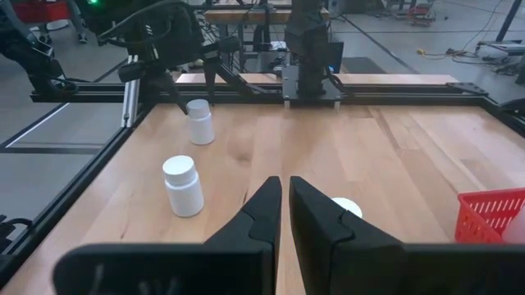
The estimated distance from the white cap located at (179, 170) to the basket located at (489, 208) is 35cm.
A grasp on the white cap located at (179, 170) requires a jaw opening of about 3cm.
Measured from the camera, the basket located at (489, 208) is 29cm away.
